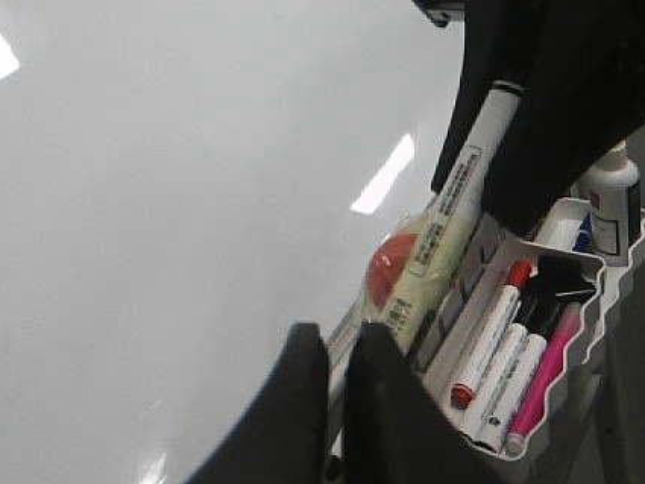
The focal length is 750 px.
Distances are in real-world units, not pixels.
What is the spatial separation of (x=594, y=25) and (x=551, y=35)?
0.015 metres

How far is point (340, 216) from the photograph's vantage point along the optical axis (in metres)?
0.408

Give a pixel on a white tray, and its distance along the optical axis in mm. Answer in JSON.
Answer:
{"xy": [577, 339], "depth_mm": 538}

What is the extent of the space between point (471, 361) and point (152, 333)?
0.926 ft

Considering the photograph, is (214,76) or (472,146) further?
(214,76)

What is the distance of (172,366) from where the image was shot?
338 mm

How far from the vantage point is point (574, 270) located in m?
0.602

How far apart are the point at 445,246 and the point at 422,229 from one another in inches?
0.40

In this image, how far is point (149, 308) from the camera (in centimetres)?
34.3

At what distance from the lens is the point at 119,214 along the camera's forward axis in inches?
13.93

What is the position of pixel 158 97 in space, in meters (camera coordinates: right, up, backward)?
(-0.086, 0.075, -0.387)

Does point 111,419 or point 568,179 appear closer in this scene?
point 568,179

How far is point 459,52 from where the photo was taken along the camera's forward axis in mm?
505

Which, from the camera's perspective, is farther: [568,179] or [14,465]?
[14,465]

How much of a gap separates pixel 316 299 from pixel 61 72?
0.558 feet

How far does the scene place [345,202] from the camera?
413 mm

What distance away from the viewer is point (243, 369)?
1.154ft

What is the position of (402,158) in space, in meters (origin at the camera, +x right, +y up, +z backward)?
(0.048, 0.050, -0.444)
